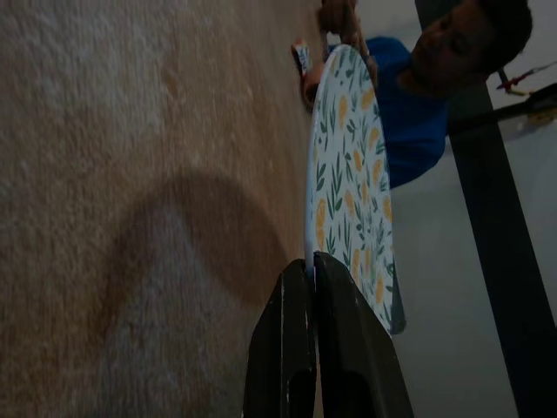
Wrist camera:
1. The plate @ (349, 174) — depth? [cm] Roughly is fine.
18cm
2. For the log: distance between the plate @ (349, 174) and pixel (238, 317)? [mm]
95mm
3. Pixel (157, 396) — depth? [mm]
124mm
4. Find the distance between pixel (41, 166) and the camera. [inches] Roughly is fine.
4in
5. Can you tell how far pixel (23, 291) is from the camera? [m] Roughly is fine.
0.09m
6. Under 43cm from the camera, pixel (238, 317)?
yep
